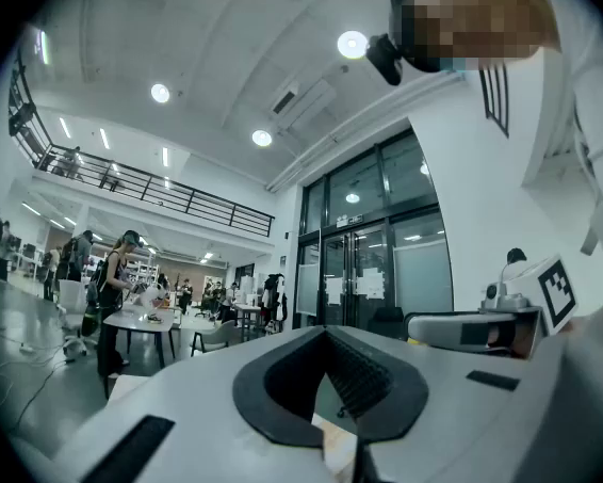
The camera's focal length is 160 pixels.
- Compute the depth of the spot at (324, 254) in camera coordinates.
a. 3.63m
b. 6.20m
- a. 3.63m
- How far is it from the spot at (291, 234) over to the spot at (261, 147)?
a. 4.75m
b. 1.88m
c. 2.99m
d. 1.18m
- c. 2.99m
- Camera-wise, the spot at (291, 234) or the spot at (275, 316), which is closer?
a. the spot at (275, 316)
b. the spot at (291, 234)
- a. the spot at (275, 316)
- How much distance separates the camera from the spot at (305, 153)?
a. 4.00m
b. 8.10m
- a. 4.00m
- Checking: how far is the spot at (261, 147) from my camera right now?
a. 21.72m
b. 13.09m
c. 7.89m
d. 4.75m
- d. 4.75m
- Could you estimate how far the spot at (331, 283) is from the camera?
a. 3.28m
b. 5.12m
- a. 3.28m
- Please tell me the depth of the spot at (284, 237) as seen from the camera.
a. 4.64m
b. 21.90m
c. 47.61m
d. 10.08m
- a. 4.64m
